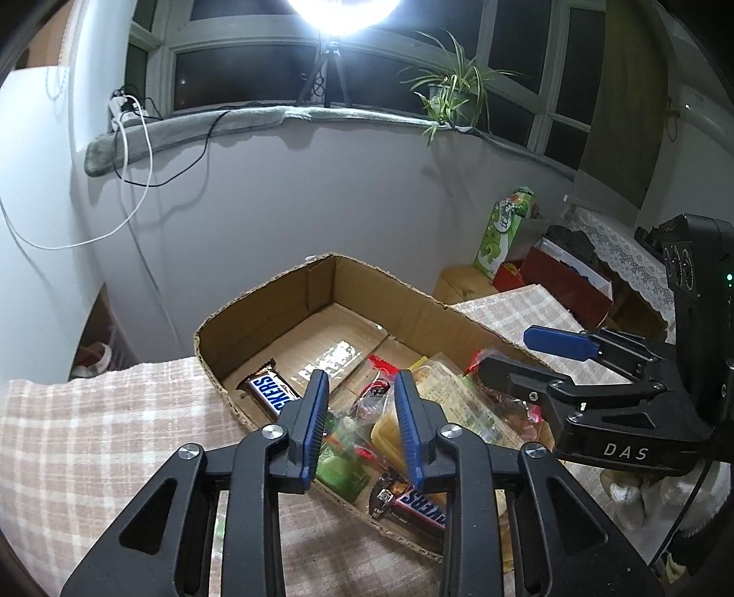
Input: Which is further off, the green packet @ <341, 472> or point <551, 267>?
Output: Farther: point <551, 267>
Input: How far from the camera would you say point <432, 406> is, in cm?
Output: Maybe 9.4 centimeters.
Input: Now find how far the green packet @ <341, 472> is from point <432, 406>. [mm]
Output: 109 millimeters or so.
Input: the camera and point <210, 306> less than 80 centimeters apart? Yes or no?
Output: Yes.
